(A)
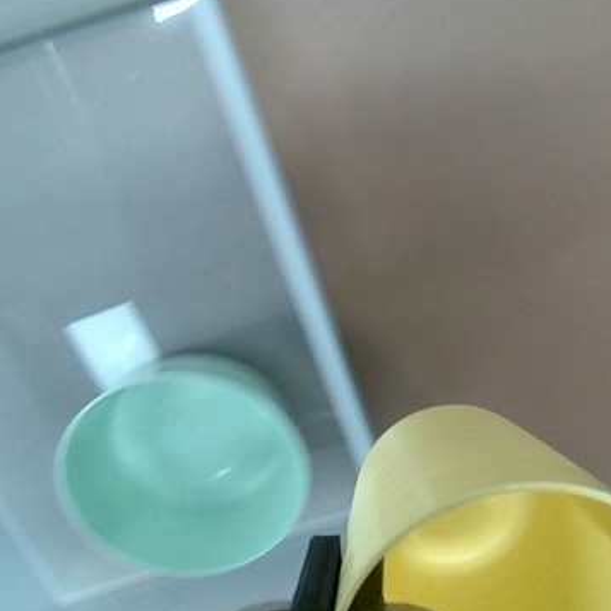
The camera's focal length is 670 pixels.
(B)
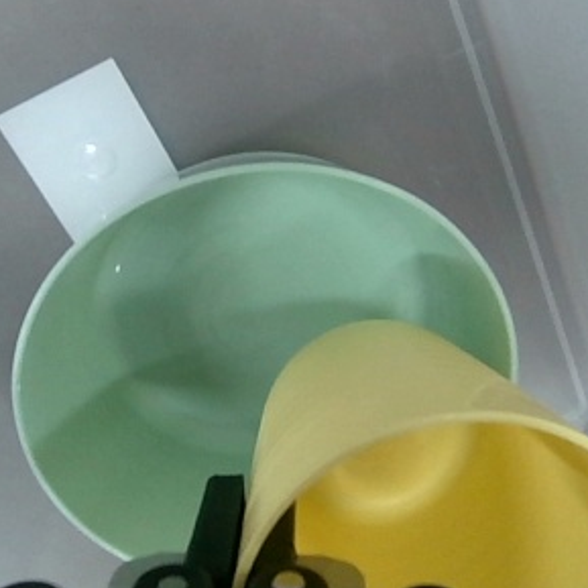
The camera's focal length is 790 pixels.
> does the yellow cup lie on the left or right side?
right
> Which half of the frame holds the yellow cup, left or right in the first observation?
right
